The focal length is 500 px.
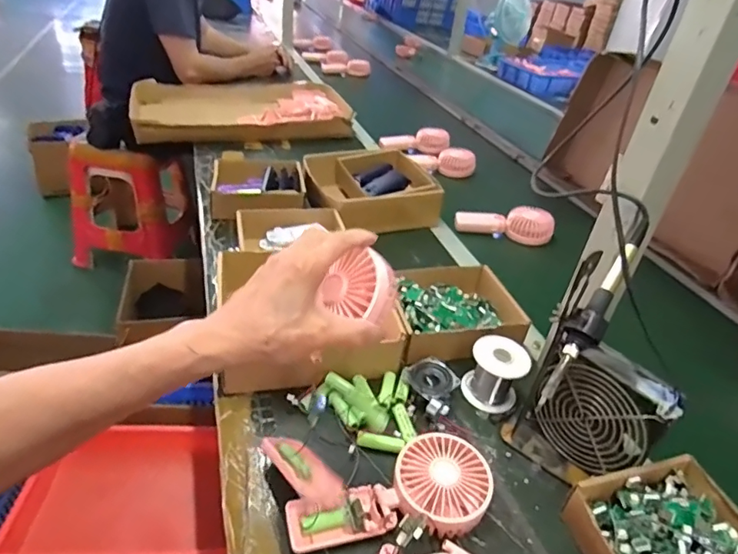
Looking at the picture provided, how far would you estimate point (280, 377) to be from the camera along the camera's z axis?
0.567 metres

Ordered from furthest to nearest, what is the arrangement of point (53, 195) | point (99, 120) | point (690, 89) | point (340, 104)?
point (53, 195) → point (99, 120) → point (340, 104) → point (690, 89)

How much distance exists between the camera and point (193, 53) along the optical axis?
1370mm

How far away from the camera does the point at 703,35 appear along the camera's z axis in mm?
410

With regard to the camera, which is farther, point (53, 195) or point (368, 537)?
point (53, 195)

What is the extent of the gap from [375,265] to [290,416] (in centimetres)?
22.5

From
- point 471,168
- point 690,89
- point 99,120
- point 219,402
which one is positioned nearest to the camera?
point 690,89

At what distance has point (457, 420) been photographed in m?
0.556

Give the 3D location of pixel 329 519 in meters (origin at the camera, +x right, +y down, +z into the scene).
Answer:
(-0.035, 0.214, 0.443)

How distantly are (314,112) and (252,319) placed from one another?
3.207 feet

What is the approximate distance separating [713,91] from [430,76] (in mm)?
1895

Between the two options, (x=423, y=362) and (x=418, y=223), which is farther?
(x=418, y=223)

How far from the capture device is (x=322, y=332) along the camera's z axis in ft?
1.190

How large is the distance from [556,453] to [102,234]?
1.607 metres

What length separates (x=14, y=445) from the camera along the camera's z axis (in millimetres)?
281

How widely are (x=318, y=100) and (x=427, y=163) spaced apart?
0.389 m

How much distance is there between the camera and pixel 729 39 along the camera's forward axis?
405 mm

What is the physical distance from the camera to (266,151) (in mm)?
1141

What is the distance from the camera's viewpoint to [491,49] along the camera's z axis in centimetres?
200.9

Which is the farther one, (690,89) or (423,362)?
(423,362)

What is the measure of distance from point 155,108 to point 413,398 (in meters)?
1.056

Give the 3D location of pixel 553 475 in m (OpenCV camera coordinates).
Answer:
(0.190, 0.204, 0.515)

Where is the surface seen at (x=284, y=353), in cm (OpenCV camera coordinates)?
(-5.9, 5.4, 35.3)
